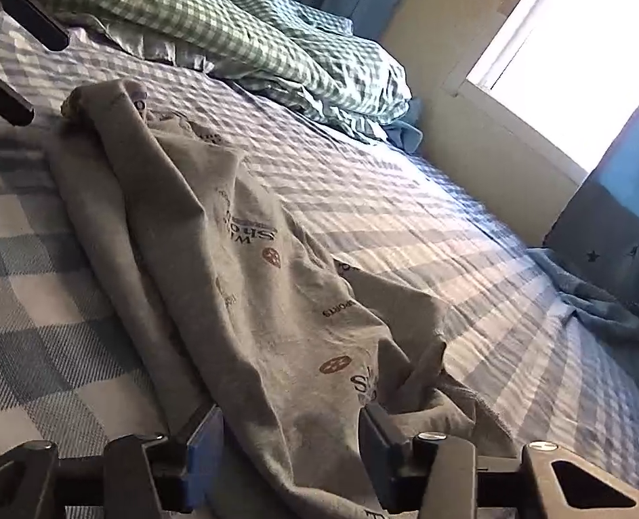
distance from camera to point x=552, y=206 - 132.9 centimeters
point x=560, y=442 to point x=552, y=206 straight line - 108.2 centimeters
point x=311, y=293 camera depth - 32.6 centimeters
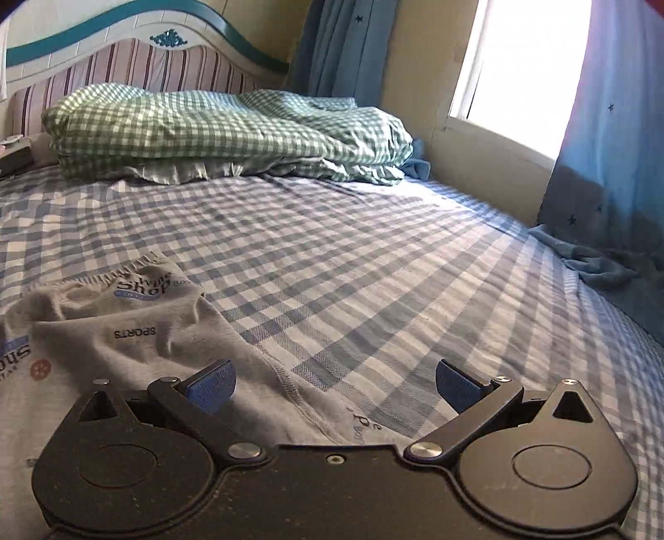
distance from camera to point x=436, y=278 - 38.6 centimeters
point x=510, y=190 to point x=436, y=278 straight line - 89.4 centimeters
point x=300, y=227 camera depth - 42.2 centimeters
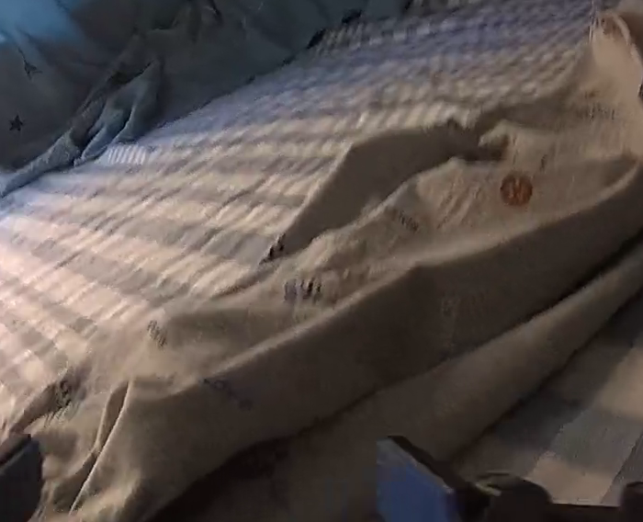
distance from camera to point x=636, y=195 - 25.6 centimeters
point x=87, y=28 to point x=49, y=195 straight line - 62.1 centimeters
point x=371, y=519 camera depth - 20.0 centimeters
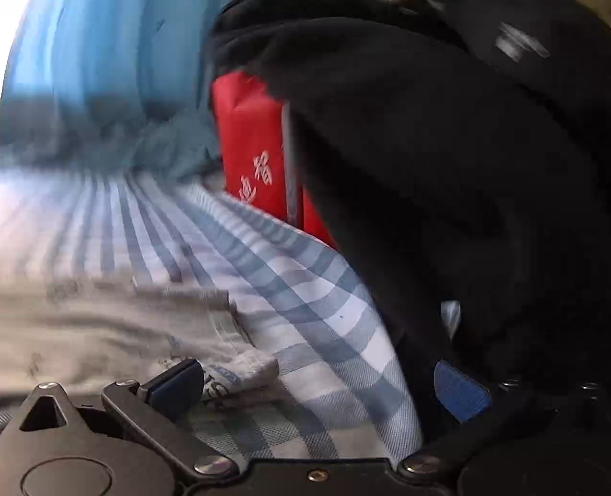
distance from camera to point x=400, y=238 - 24.4 centimeters
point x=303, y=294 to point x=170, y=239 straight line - 20.7 centimeters
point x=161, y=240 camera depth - 40.8 centimeters
